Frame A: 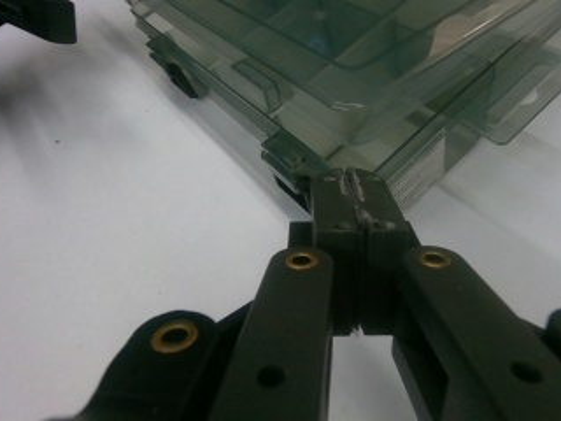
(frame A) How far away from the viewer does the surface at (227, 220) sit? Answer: I'd estimate 179 mm.
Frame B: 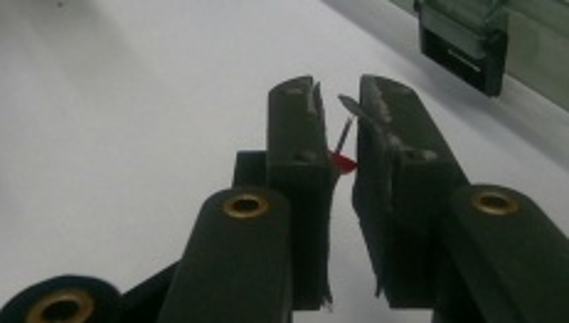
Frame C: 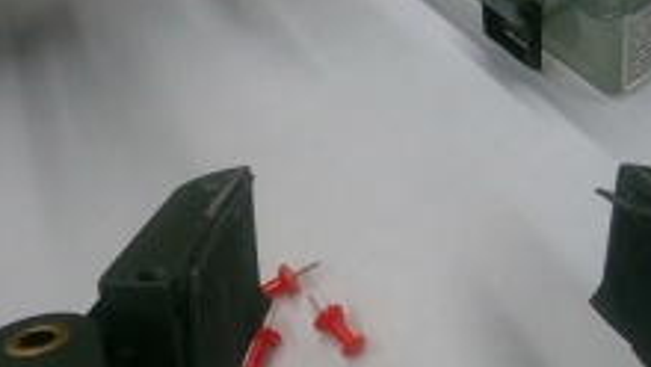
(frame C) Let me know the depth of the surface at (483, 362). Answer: 152 mm from the camera.
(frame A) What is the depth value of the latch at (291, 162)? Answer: Roughly 140 mm from the viewpoint.
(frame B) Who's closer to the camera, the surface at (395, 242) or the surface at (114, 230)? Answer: It looks like the surface at (395, 242) is nearer.
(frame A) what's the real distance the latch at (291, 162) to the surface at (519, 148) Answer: roughly 94 mm
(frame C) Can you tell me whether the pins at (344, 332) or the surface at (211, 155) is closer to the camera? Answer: Should be the pins at (344, 332).
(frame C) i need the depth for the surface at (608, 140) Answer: Approximately 180 mm.
